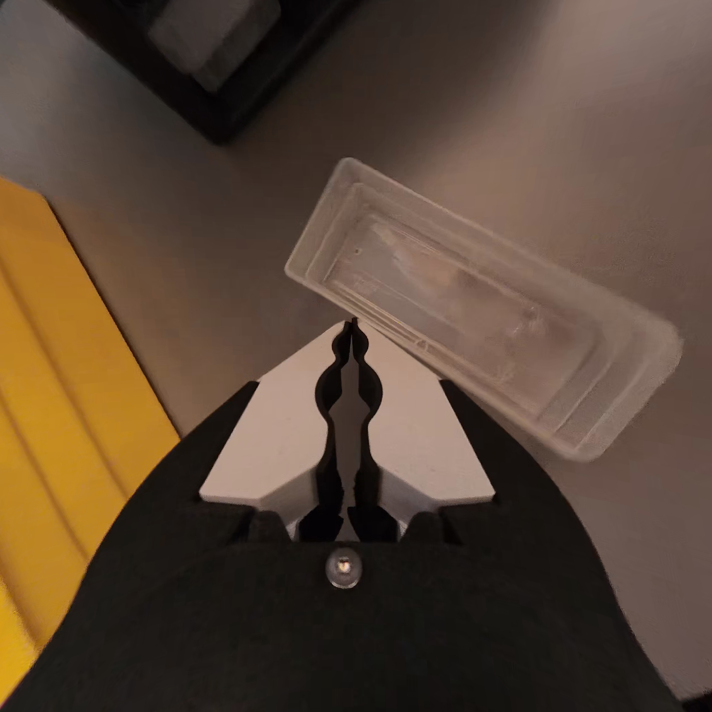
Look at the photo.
<question>Say how far the point at [250, 572] is from the point at [542, 405]. Give it in centimeters. A rough figure will do.</question>
<answer>15cm.</answer>
<question>What's the depth of the point at [67, 249] in this frame (centimeters)? A rough figure will do.</question>
<answer>21cm.</answer>
<question>Is the point at [504, 32] farther from the camera than the point at [250, 572]? Yes or no?</question>
<answer>Yes.</answer>
<question>the depth at the point at [161, 107] (centimeters)? A rough figure will do.</question>
<answer>19cm.</answer>
<question>What is the distance between the point at [670, 420] and the point at [161, 107], measured point to point (centimeters)? A rough figure will do.</question>
<answer>33cm.</answer>
<question>how far apart the point at [504, 32] and the point at [67, 249]
Give it in centimeters. A rough figure will do.</question>
<answer>29cm.</answer>
<question>How far away from the viewer does the point at [645, 96] sit (centimeters)? A rough figure will do.</question>
<answer>14cm.</answer>
<question>How far away does the point at [542, 405] sit from the point where this was shot (centimeters)? A rough figure will do.</question>
<answer>15cm.</answer>
